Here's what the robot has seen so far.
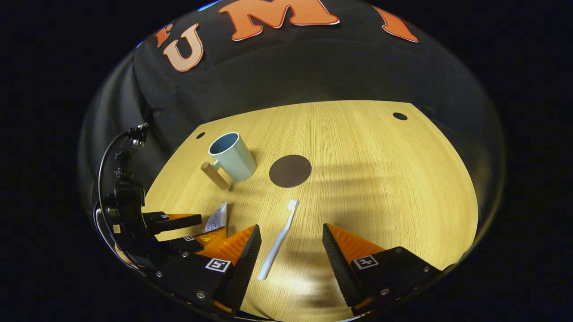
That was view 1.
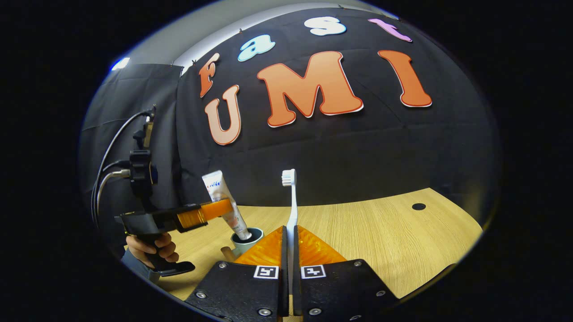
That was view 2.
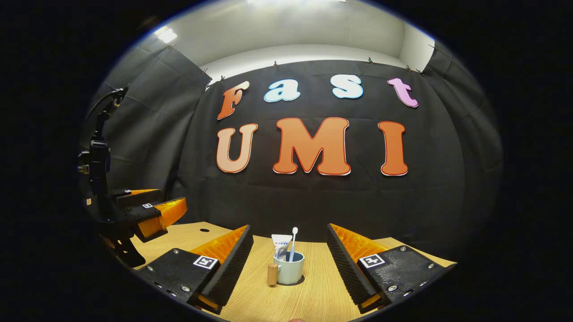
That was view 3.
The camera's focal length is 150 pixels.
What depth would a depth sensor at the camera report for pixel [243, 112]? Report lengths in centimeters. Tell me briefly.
About 82.6 centimeters.

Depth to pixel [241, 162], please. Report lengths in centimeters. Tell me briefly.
Approximately 75.8 centimeters.

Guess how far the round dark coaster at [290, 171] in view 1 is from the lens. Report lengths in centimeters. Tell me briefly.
Somewhere near 31.0 centimeters.

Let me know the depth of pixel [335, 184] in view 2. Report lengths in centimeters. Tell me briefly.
About 53.4 centimeters from the camera.

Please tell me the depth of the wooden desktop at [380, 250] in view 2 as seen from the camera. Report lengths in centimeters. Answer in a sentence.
Its depth is about 22.4 centimeters.

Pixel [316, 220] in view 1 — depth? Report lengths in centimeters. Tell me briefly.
Approximately 22.4 centimeters.

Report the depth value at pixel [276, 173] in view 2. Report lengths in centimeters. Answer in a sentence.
It's roughly 61.4 centimeters from the lens.

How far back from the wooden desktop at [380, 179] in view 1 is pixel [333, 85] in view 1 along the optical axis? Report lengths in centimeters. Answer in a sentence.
Pixel [333, 85] in view 1 sits 19.1 centimeters further back.

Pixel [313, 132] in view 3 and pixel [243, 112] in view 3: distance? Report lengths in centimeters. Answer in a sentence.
It comes to 48.4 centimeters.

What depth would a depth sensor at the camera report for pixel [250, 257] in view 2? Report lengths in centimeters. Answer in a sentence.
It's 8.2 centimeters away.

